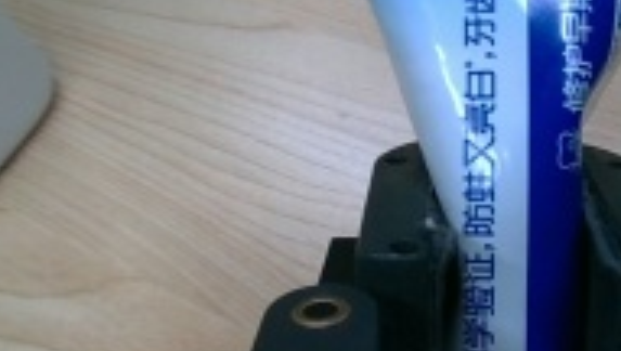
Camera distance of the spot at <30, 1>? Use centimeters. around 27.9 centimeters
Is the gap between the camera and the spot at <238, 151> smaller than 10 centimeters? nope
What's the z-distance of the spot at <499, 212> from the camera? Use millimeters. around 79 millimeters
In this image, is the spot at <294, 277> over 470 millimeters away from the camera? nope
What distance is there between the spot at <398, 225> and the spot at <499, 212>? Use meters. around 0.012 meters
